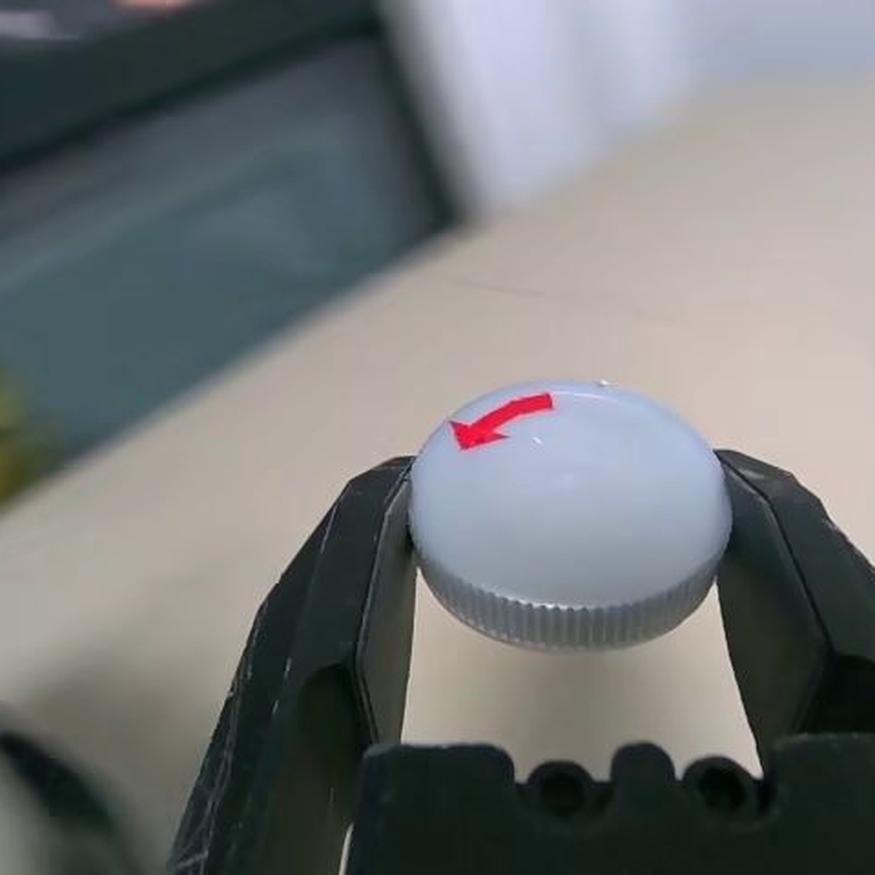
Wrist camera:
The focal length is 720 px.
Q: Quick check: width of the cap?
[a] 15 cm
[b] 5 cm
[c] 9 cm
[d] 27 cm
A: b
Q: The cap is how far from the camera?
[a] 5 cm
[b] 41 cm
[c] 21 cm
[d] 10 cm
A: d
